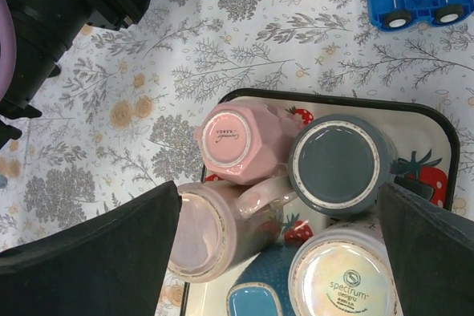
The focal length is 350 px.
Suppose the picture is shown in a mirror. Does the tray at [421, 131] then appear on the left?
yes
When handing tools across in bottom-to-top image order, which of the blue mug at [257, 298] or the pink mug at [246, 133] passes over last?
the pink mug
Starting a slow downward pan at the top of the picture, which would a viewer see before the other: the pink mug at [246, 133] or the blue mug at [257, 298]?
the pink mug
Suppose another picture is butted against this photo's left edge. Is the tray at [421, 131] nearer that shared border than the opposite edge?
no
